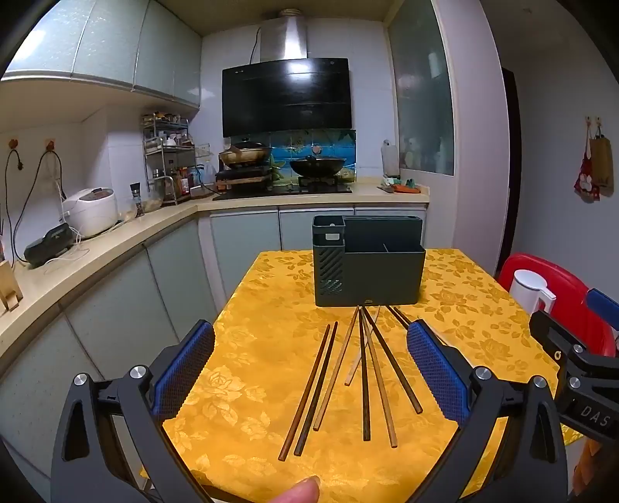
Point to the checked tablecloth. I don't see any checked tablecloth in this image.
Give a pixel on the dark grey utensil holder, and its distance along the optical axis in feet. column 368, row 263, 1.4 feet
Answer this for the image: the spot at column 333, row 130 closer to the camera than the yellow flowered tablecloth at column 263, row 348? No
